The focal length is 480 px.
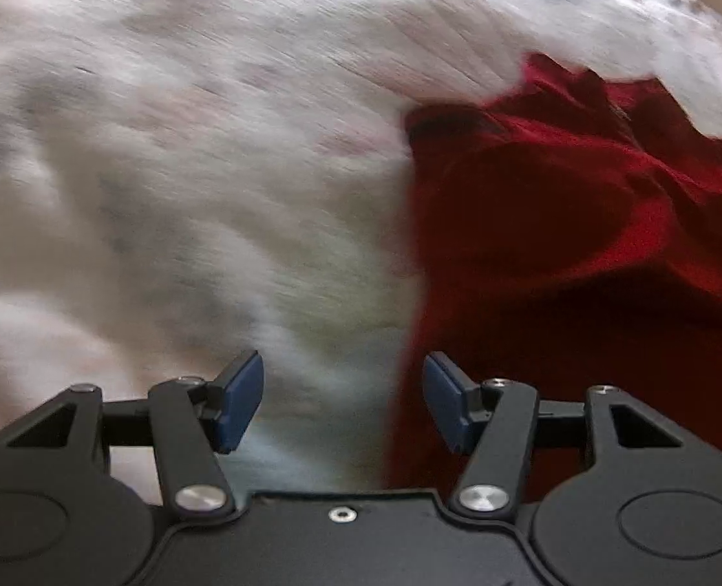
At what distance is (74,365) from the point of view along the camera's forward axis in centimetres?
16.3

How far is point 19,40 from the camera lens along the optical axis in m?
0.310

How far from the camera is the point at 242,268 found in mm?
202

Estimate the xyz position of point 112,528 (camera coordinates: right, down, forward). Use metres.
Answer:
(-0.032, 0.032, 0.052)

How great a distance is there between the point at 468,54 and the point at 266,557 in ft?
1.271

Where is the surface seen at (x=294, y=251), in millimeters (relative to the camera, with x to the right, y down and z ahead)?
(-29, -18, 212)

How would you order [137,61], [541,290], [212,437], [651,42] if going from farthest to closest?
[651,42] > [137,61] > [541,290] > [212,437]

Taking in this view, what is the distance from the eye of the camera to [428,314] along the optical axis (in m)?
0.186

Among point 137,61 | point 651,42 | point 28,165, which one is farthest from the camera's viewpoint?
point 651,42

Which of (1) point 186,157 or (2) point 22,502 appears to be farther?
(1) point 186,157

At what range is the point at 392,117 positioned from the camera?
0.936ft

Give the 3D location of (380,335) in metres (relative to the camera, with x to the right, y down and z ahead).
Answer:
(0.008, 0.017, 0.194)

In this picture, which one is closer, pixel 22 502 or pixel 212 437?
pixel 22 502

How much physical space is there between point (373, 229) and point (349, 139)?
0.069 metres

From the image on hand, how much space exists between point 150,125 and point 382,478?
222mm

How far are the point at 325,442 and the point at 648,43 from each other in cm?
58.2

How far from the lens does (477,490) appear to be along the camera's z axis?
0.216 feet

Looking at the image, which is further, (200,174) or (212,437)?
(200,174)

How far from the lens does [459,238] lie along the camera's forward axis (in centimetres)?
20.0

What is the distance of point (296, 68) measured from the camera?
1.008ft

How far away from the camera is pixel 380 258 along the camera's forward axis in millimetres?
219

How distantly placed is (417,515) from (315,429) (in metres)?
0.109

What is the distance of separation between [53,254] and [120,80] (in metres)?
0.150
